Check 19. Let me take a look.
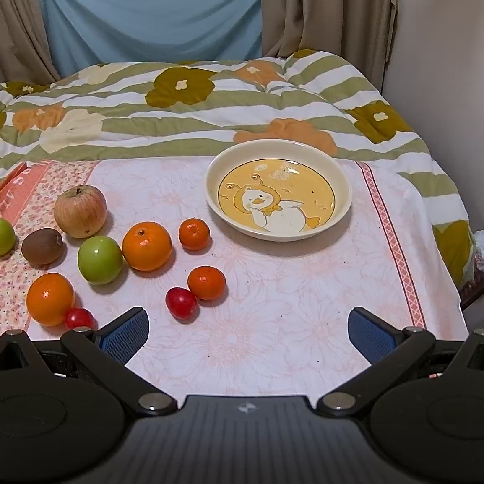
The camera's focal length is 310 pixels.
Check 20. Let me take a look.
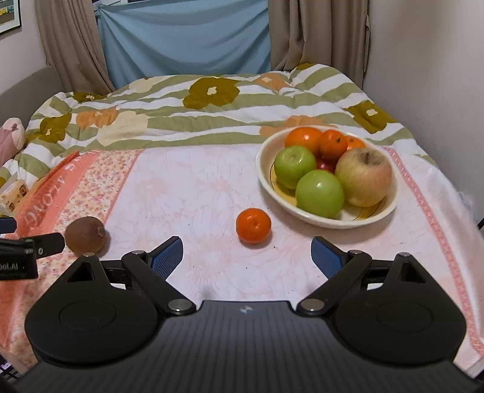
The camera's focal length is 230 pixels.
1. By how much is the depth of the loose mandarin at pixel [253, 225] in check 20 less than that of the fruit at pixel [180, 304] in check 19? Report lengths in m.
0.081 m
